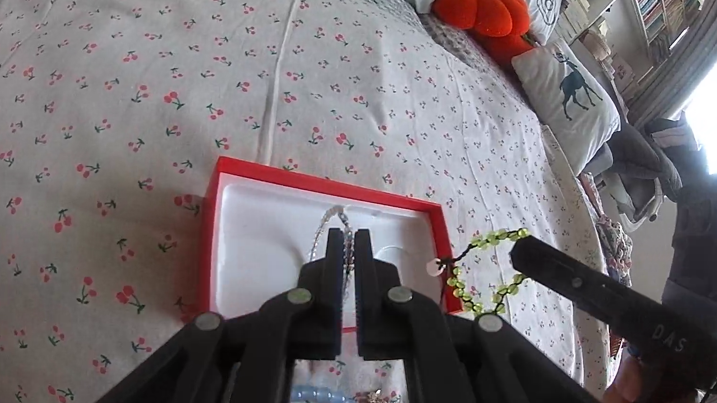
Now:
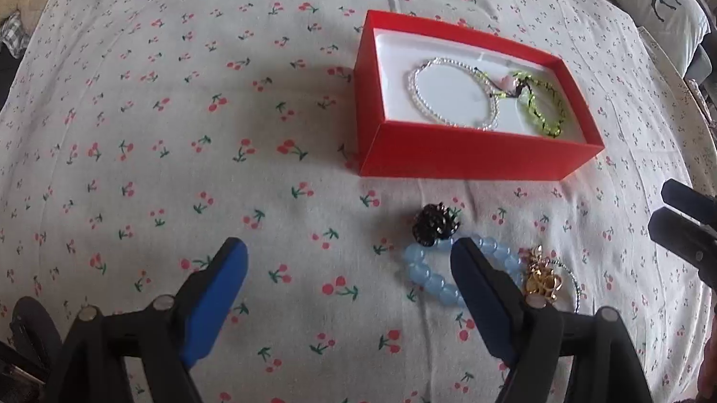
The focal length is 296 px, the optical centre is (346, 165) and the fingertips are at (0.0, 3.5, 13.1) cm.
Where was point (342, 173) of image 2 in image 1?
[177, 328]
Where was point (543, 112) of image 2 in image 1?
[402, 265]
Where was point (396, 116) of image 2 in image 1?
[226, 304]
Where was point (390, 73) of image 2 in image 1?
[231, 241]
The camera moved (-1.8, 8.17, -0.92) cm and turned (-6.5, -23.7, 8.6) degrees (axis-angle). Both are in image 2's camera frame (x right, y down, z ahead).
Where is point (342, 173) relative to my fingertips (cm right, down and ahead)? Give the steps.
Same point in image 1: (177, 328)
Lens distortion: too large to triangulate
Estimated depth ≈ 17.4 cm
Right of the camera = (x − centre x) × depth / focal length = (342 − 346) × 17.4 / 296 = -0.2 cm
Down from the camera = (y − centre y) × depth / focal length = (173 − 165) × 17.4 / 296 = 0.5 cm
Offset = (right, down, depth) − fingertips = (-0.2, 0.5, 17.4) − (0.0, 3.5, 13.1) = (-0.2, -3.0, 4.3) cm
If I closed now, would that point be between the fingertips? no
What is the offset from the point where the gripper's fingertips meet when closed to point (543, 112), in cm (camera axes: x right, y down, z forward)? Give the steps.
Same point in image 1: (402, 265)
Lens distortion: too large to triangulate
Estimated depth ≈ 18.4 cm
Right of the camera ≈ 14.8 cm
Down from the camera ≈ -4.0 cm
Offset = (right, down, depth) − fingertips = (14.8, -4.0, 18.4) − (0.0, 3.5, 13.1) = (14.8, -7.5, 5.3) cm
If I closed now, would that point be between the fingertips? no
